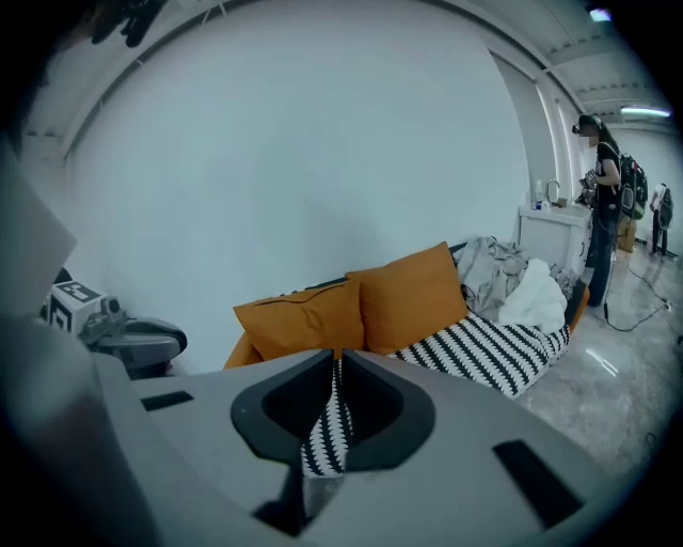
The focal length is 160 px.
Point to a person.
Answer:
(604, 203)

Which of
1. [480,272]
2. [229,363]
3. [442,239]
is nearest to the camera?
[229,363]

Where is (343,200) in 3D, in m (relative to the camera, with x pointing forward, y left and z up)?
(0.657, -0.006, 0.298)

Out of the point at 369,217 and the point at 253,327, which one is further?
the point at 369,217

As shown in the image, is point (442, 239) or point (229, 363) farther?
point (442, 239)

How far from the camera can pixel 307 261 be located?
716mm

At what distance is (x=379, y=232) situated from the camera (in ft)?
2.356

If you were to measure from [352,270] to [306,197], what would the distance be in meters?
0.386

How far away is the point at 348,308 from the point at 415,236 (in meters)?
0.479

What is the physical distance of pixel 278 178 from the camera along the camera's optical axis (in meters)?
0.587

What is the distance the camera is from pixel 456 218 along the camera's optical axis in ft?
2.410

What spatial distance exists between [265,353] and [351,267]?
0.543m

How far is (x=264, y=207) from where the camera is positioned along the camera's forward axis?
61.7 cm

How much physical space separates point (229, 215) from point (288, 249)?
1.005 ft

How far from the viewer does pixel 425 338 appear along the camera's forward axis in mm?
634

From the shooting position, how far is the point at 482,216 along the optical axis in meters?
0.743

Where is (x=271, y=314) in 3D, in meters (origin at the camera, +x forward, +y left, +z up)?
(0.602, 0.279, -0.177)

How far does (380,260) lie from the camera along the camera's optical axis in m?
0.758
